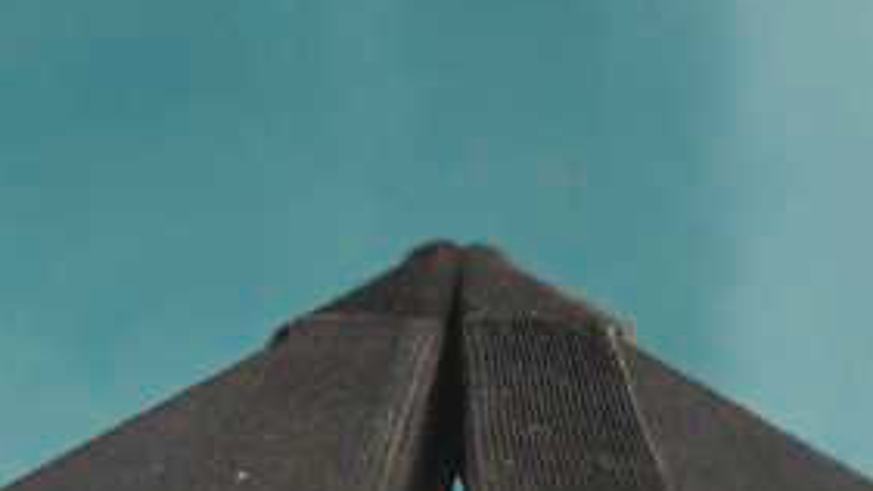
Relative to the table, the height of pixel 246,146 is 0.0 cm.
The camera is 27.2 cm above the table.
